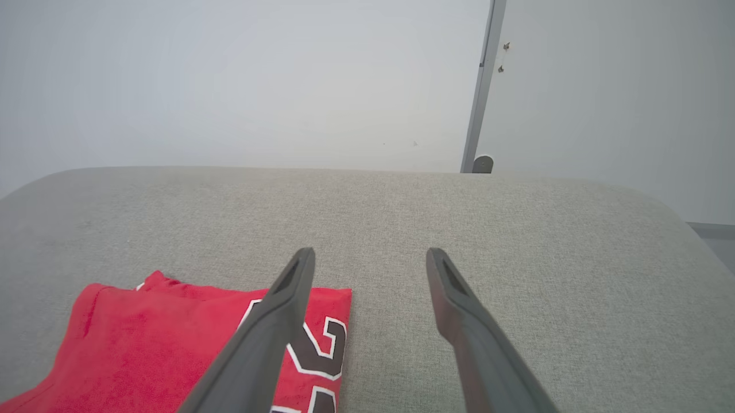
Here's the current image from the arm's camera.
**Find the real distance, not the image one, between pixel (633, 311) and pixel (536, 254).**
8.7 centimetres

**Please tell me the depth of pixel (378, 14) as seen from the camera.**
Looks like 46.3 centimetres.

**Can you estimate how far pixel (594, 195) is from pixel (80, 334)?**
It's about 55.4 centimetres.

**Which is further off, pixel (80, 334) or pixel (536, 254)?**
Pixel (536, 254) is deeper.

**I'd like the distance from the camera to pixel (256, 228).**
It's about 33.1 centimetres away.

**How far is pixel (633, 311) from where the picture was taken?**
Depth: 23.8 centimetres.

